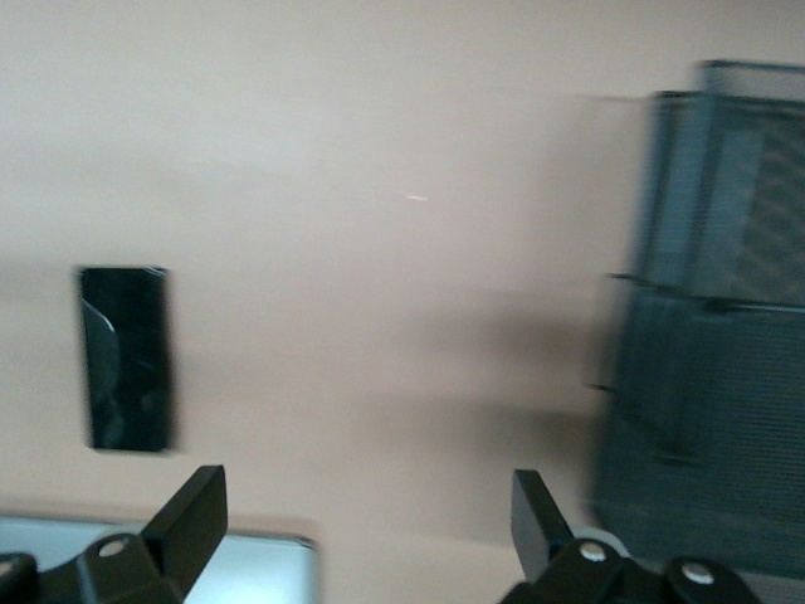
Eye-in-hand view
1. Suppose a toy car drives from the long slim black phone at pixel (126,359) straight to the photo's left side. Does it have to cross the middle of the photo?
No.
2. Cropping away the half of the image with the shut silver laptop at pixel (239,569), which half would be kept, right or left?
Right.
